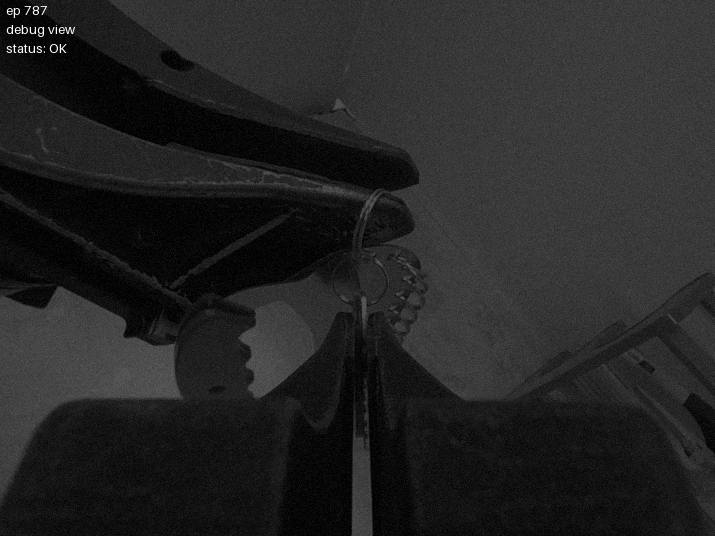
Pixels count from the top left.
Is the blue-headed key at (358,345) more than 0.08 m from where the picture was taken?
yes
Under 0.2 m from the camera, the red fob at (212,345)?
yes
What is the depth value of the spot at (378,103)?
0.819 m
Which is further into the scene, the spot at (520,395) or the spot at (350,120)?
the spot at (350,120)
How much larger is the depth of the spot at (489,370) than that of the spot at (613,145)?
0.106 m
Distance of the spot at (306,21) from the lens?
0.717 m
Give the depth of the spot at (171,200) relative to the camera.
0.125 m
